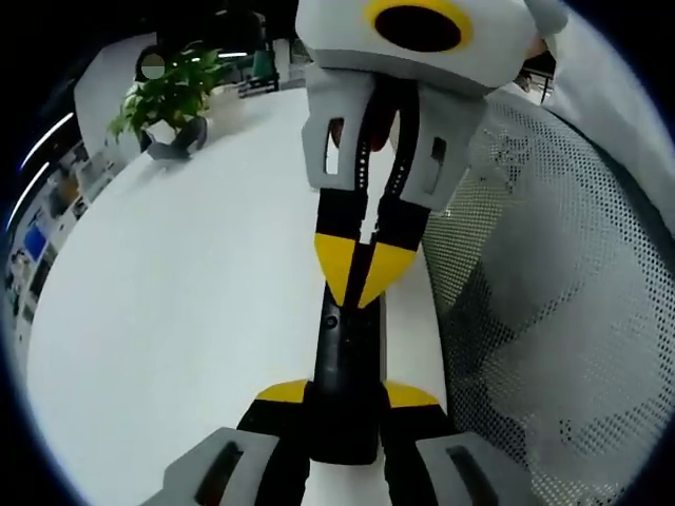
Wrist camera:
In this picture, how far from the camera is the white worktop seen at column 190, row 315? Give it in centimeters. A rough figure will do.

15 centimeters

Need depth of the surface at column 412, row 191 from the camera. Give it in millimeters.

108 millimeters

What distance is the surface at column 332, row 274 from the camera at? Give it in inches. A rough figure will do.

5 inches

